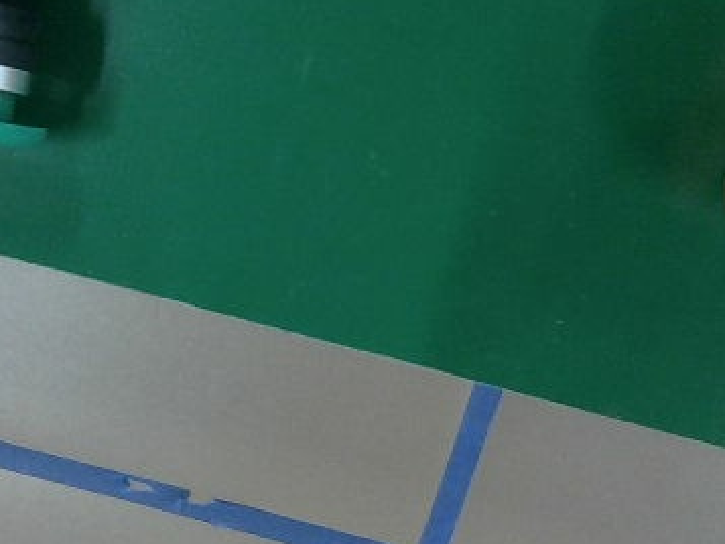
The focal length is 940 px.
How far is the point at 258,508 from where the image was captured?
33.2cm

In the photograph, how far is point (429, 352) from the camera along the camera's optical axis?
0.809 feet

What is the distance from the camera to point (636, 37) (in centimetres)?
23.2

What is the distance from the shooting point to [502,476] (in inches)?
13.07

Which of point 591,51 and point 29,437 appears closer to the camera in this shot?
point 591,51

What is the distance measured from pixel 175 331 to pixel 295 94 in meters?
0.116

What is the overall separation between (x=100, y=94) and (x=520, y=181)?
0.107m

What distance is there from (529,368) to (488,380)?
11mm

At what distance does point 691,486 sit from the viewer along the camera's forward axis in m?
0.335

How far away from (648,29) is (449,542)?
0.628 feet

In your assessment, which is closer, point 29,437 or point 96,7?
point 96,7

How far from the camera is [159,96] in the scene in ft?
0.758

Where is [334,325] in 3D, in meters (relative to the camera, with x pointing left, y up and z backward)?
(0.007, -0.014, -0.244)

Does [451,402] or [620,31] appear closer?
[620,31]

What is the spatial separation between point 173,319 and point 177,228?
8.5 centimetres

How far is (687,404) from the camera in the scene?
0.252 metres

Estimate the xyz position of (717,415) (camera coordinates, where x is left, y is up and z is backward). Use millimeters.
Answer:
(-93, -37, -252)

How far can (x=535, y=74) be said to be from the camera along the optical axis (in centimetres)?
23.3

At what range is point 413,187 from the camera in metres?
0.238

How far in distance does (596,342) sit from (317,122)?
3.58 inches

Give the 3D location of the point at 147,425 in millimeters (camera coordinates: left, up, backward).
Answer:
(75, -53, -324)
